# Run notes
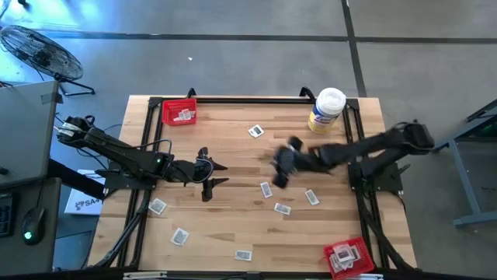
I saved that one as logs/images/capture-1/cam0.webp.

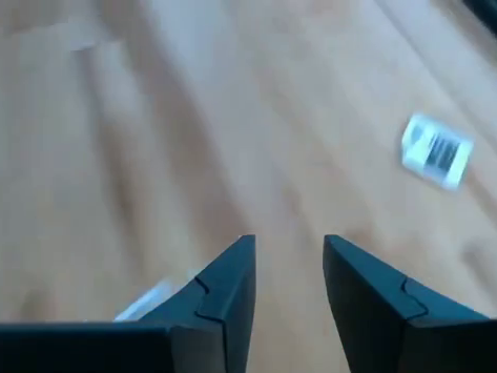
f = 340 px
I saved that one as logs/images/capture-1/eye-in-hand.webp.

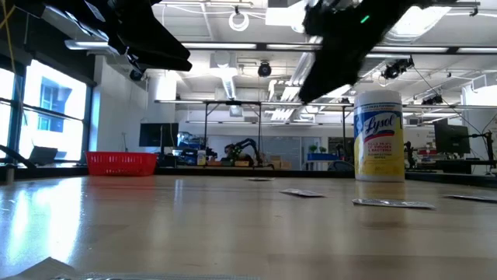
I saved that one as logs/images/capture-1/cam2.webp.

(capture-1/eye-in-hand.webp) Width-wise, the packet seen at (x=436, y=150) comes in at 2in.
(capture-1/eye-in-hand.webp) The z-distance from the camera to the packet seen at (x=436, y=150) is 11in.
